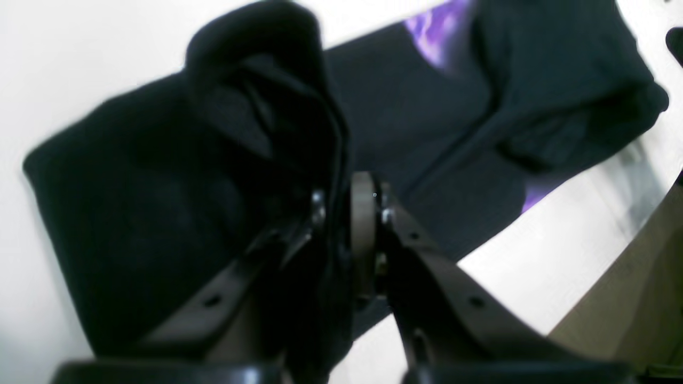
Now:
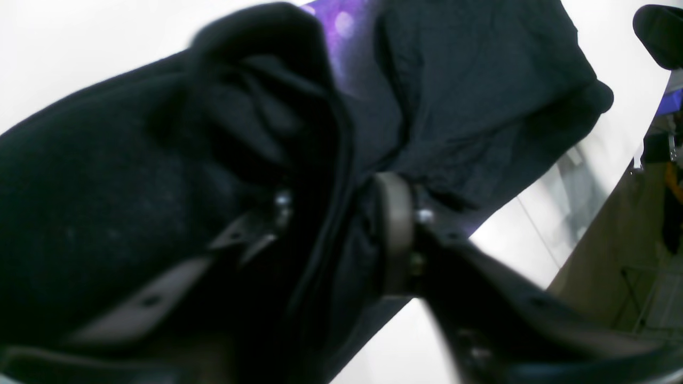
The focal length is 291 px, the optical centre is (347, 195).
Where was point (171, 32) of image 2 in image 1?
[338, 27]
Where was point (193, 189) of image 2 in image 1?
[359, 121]
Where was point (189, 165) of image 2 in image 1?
[357, 106]
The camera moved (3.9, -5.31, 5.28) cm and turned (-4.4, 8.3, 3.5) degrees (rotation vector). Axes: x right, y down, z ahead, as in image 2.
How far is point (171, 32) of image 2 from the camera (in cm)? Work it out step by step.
Match in image 1: (338, 27)
Lens distortion: small
Corrected for the turn = (338, 27) rotated by (4.4, -8.3, -3.5) degrees = (282, -5)
Disparity in x = 282 − 171 = 111 px
Pixels from centre = 282 − 347 = -65 px
Depth = (focal length × move right − pixels from centre × move ahead) / disparity = (291 × 3.9 − (-65) × 5.28) / 111 = (1134.9 − (-343.2)) / 111 = 1478.1 / 111 = 13.3 cm
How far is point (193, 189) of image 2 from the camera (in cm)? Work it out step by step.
Match in image 1: (359, 121)
Lens distortion: small
Corrected for the turn = (359, 121) rotated by (4.4, -8.3, -3.5) degrees = (311, 97)
Disparity in x = 311 − 193 = 118 px
Pixels from centre = 311 − 347 = -36 px
Depth = (focal length × move right − pixels from centre × move ahead) / disparity = (291 × 3.9 − (-36) × 5.28) / 118 = (1134.9 − (-190.08)) / 118 = 1324.98 / 118 = 11.2 cm
